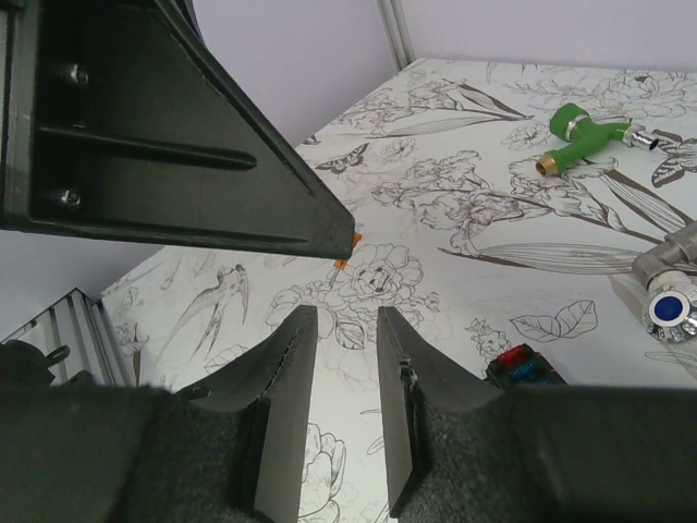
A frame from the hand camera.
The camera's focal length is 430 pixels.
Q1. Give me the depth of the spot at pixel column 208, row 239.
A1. That's 11.4 cm.

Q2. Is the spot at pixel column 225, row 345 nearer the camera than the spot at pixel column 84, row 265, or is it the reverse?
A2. Pretty sure it's the spot at pixel column 225, row 345.

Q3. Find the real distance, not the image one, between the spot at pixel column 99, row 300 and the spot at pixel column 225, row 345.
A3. Best guess: 34.4 cm.

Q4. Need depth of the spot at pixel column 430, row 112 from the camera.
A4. Roughly 65.7 cm from the viewpoint.

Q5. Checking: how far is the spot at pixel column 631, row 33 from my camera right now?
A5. Roughly 52.4 cm from the viewpoint.

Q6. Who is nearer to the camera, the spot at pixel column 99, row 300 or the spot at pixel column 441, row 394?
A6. the spot at pixel column 441, row 394

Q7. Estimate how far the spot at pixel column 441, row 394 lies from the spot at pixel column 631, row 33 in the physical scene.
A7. It's about 63.8 cm.

